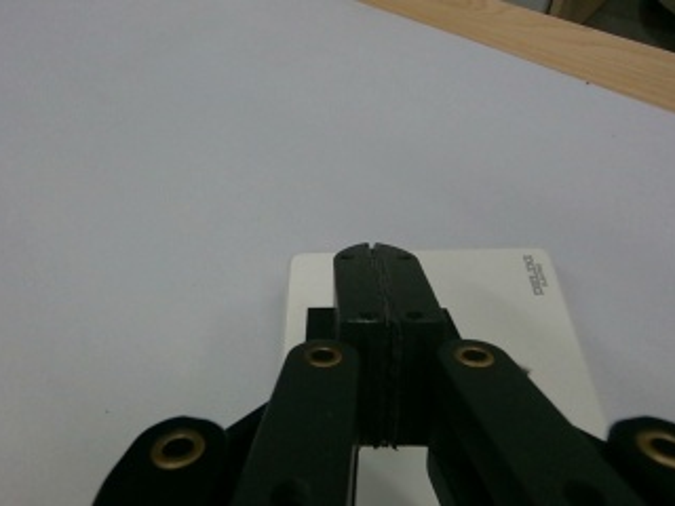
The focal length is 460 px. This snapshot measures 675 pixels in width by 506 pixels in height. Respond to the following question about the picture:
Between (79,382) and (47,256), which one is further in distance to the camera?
(47,256)

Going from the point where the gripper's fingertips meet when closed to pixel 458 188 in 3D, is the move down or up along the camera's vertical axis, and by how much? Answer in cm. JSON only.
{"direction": "up", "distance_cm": 3.5}

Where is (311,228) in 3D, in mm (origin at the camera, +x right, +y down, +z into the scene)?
(-11, -10, 191)

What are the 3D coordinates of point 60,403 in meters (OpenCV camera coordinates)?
(-0.092, 0.050, 0.150)

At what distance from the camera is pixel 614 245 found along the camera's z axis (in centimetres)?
17.9

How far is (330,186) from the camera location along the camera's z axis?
0.673ft

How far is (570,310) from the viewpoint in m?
0.163

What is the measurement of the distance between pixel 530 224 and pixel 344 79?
0.132 metres

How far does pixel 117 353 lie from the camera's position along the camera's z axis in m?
0.160

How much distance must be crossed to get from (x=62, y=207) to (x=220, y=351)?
110 millimetres

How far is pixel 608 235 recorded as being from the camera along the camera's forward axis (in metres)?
0.182

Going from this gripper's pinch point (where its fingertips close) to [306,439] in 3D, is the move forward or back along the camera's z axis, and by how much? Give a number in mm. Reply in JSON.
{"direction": "back", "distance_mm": 59}

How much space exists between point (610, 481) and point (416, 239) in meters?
0.141

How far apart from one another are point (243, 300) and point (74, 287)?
0.068m

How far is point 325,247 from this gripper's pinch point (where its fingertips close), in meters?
0.073

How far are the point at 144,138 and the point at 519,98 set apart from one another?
0.635ft

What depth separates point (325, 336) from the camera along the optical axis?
81 millimetres

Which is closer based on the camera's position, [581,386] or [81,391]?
[581,386]

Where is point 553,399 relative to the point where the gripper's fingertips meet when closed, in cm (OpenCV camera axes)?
(4.9, 3.2, 0.8)

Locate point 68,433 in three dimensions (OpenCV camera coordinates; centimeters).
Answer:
(-8.6, 5.8, 14.4)

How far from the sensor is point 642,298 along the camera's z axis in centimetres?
16.5

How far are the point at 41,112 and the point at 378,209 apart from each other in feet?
0.649

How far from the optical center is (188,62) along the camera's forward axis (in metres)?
0.273

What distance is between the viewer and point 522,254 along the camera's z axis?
0.488 ft

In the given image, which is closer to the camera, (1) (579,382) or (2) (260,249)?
(1) (579,382)

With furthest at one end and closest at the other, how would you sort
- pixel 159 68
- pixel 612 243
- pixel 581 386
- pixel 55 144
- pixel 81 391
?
pixel 159 68 > pixel 55 144 > pixel 612 243 > pixel 81 391 > pixel 581 386

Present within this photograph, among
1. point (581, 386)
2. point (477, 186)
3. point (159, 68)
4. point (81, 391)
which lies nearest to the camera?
point (581, 386)
